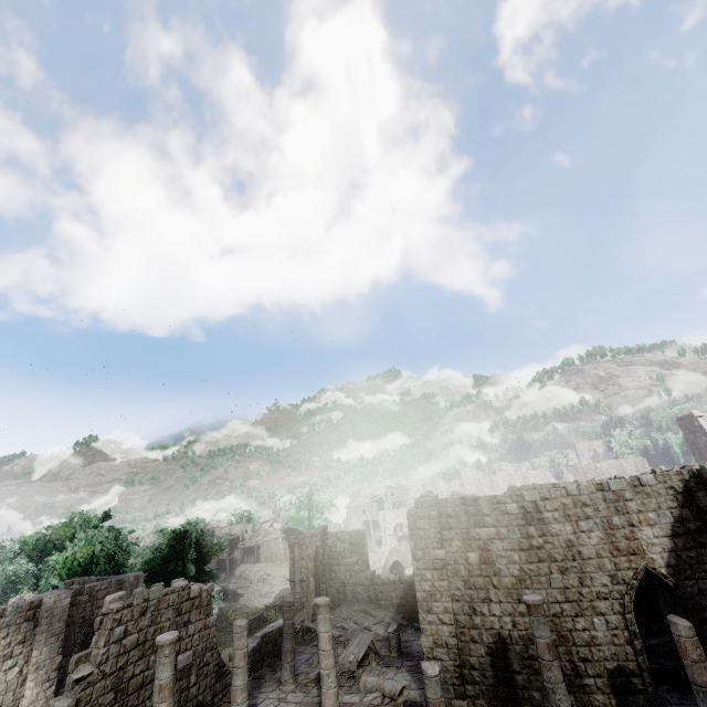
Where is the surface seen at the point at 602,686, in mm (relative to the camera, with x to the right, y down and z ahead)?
(8104, 10835, 11500)

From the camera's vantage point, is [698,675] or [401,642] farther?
[401,642]

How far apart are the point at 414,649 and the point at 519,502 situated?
1031cm

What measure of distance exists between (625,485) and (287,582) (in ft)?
194

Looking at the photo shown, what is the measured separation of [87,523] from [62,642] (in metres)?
27.0

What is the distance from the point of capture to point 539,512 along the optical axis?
13664 mm

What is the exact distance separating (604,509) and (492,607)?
549 centimetres

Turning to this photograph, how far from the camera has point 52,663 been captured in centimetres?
1908

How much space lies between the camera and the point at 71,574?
29750mm

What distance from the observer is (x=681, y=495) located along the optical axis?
12.4 m

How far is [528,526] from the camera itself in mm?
13617

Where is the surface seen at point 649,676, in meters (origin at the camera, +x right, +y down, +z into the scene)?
(9.37, 10.24, 11.20)

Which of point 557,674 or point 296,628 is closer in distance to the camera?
point 557,674

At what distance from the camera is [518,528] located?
1370 cm

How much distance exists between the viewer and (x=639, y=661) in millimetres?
11352

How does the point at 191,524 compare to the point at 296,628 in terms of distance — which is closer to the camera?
the point at 296,628

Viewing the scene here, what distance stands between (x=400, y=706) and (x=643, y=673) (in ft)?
26.9

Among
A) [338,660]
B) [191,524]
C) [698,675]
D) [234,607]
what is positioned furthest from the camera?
[234,607]

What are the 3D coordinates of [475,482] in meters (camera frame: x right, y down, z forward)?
(20.40, 21.50, 59.06)

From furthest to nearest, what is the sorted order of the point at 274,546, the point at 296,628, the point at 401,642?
the point at 274,546 > the point at 296,628 > the point at 401,642

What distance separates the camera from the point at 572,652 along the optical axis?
12.0m

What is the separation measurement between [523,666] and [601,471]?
50.5 m

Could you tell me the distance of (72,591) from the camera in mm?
20984
